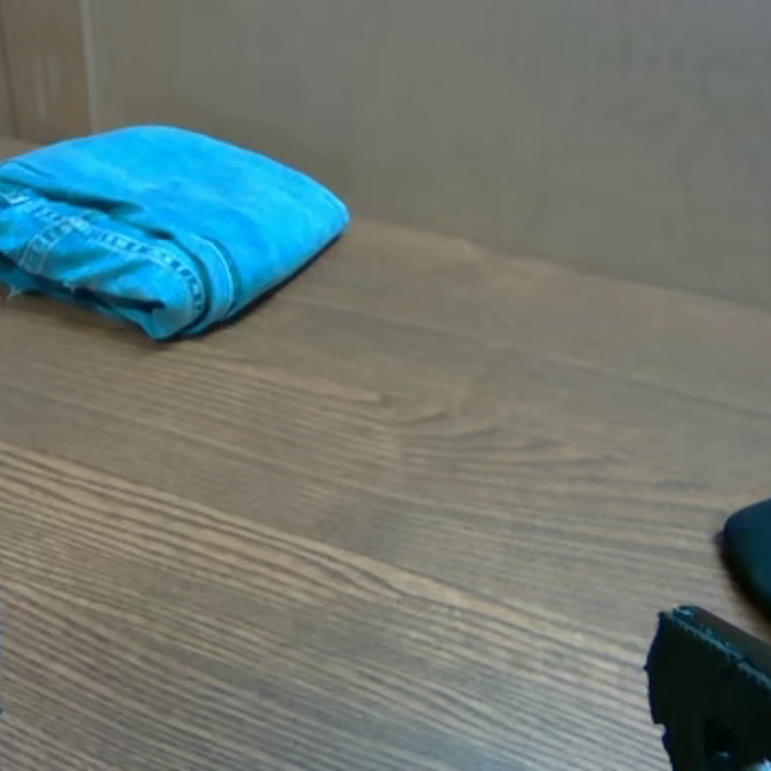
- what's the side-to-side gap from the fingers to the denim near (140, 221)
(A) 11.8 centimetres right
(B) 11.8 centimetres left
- (B)
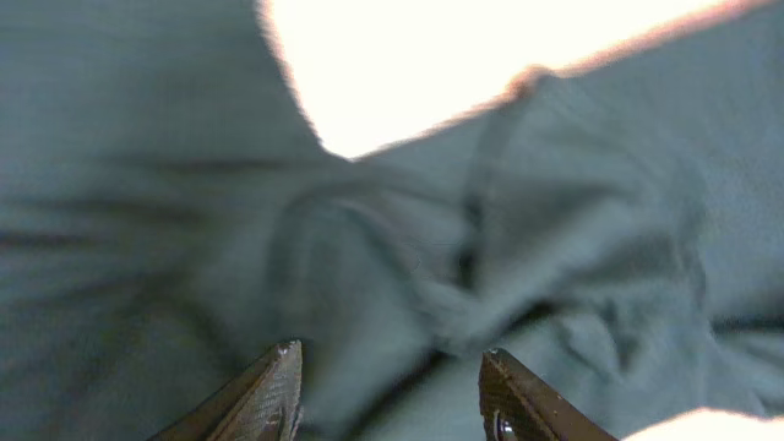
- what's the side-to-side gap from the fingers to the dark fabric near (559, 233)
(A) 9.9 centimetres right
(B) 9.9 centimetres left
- (A)
